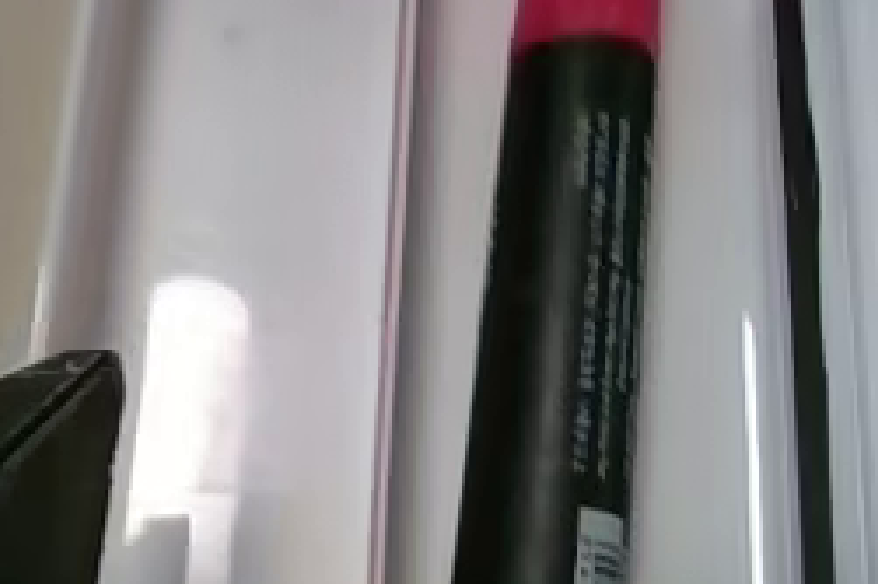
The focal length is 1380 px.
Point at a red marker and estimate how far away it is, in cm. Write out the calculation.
Pixel: (554, 361)
Edges: (476, 366), (636, 381)
Size in the image = sqrt((636 - 476)^2 + (381 - 366)^2) = 161 px
Physical size ≈ 1.7 cm
Depth = focal length * physical size / size in the image = 1380 * 1.7 / 161 = 14.6 cm
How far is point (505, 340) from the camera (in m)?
0.150
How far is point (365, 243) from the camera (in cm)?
16.4
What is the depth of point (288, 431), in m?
0.156
